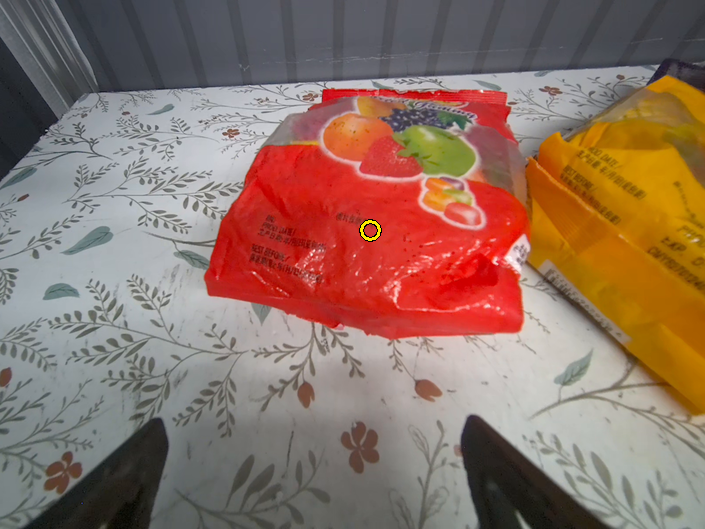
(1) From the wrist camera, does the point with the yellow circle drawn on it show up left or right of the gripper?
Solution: Right.
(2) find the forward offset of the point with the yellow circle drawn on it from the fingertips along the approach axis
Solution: 5.2 centimeters.
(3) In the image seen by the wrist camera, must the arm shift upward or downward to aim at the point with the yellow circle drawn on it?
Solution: Up.
